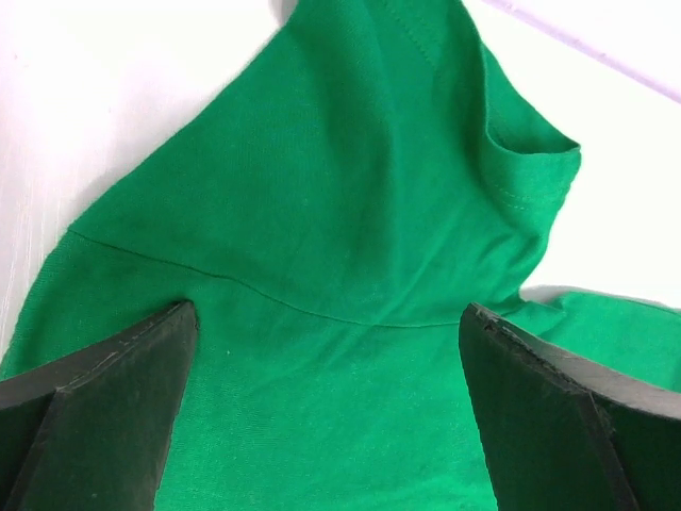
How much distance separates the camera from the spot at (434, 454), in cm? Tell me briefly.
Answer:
The spot at (434, 454) has a depth from the camera of 21.5 cm.
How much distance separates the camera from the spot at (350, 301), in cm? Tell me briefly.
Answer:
The spot at (350, 301) has a depth from the camera of 17.8 cm.
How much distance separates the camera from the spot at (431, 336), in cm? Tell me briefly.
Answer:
The spot at (431, 336) has a depth from the camera of 20.1 cm.
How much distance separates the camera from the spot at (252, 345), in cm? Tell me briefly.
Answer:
The spot at (252, 345) has a depth from the camera of 16.4 cm.
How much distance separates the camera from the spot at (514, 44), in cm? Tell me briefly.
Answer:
The spot at (514, 44) has a depth from the camera of 20.1 cm.
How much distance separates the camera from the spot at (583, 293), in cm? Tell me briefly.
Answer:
The spot at (583, 293) has a depth from the camera of 25.3 cm.
